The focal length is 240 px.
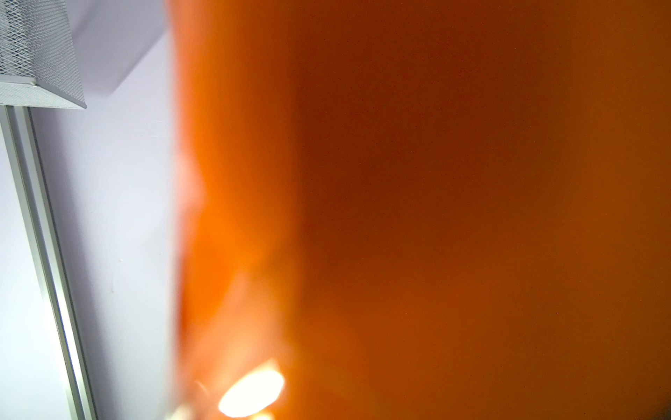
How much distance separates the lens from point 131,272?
490 mm

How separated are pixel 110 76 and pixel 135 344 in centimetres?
51.2

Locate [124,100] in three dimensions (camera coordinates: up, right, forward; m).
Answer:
(0.184, -0.419, 0.458)

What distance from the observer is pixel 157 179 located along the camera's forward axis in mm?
490

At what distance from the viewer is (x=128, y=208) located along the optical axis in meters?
0.48

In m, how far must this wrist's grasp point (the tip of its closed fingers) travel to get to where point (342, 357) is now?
0.01

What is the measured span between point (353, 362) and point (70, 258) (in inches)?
25.48

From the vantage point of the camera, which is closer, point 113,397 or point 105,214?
point 105,214

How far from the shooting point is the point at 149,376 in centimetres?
52.2

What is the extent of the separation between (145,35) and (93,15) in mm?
78

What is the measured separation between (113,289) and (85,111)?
0.33 m

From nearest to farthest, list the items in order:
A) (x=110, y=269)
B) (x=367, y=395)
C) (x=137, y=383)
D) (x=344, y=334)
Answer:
(x=367, y=395), (x=344, y=334), (x=110, y=269), (x=137, y=383)

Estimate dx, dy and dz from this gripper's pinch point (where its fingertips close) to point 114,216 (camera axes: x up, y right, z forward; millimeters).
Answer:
(24, -449, 376)

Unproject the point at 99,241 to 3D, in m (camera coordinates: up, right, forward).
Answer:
(-0.073, -0.475, 0.465)

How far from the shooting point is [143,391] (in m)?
0.52

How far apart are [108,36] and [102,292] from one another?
1.517ft

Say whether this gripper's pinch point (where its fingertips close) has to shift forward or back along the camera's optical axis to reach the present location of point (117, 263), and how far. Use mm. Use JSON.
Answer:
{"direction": "forward", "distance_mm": 386}

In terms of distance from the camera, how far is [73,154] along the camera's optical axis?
438 millimetres

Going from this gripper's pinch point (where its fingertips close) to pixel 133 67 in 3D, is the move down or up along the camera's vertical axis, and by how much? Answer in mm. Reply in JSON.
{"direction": "up", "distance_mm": 295}

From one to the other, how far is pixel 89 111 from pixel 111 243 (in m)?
0.24

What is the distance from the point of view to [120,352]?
497 mm

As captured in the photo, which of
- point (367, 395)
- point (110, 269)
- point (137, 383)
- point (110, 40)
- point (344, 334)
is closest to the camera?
point (367, 395)

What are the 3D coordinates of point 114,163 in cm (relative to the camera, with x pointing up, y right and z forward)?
(7.0, -44.2, 46.2)

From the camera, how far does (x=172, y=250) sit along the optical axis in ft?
1.68

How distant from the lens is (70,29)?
0.42m
